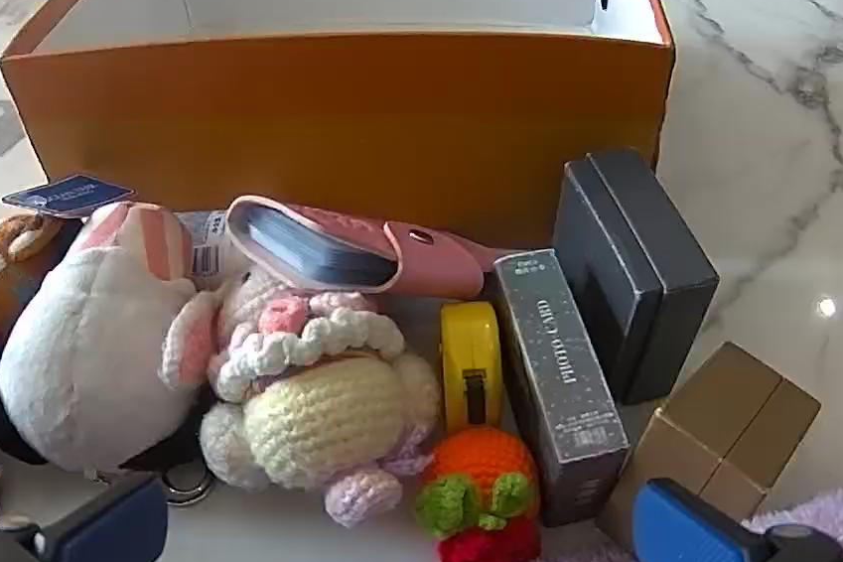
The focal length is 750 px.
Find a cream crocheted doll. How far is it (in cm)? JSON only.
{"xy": [316, 401], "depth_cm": 22.5}
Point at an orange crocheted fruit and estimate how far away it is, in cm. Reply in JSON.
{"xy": [483, 466], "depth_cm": 23.9}
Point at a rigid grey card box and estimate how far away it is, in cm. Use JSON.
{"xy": [561, 382], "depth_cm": 24.0}
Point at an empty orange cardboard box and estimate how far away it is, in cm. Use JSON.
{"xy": [338, 102], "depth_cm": 29.6}
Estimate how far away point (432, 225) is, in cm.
34.6
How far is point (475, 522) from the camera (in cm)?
23.2
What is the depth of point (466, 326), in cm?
26.1
